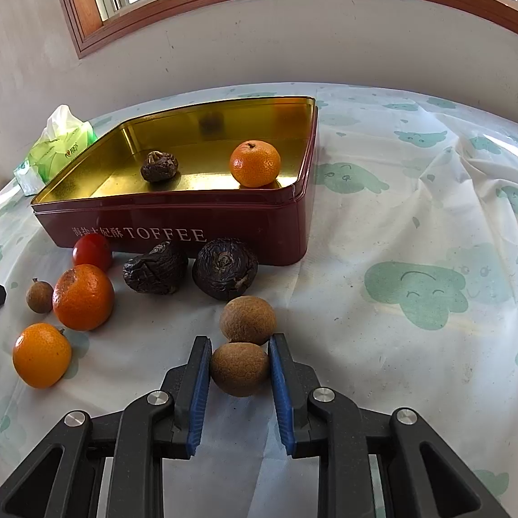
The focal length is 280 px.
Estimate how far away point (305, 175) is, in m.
0.142
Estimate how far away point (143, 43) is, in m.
0.540
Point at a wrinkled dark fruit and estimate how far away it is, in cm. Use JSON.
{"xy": [160, 166], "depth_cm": 24.1}
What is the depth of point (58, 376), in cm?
12.7
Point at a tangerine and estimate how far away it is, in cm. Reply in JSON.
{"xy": [255, 163], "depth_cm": 19.6}
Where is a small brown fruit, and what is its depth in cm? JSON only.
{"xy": [39, 296], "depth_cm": 16.1}
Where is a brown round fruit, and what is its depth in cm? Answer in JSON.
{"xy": [240, 368], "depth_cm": 10.5}
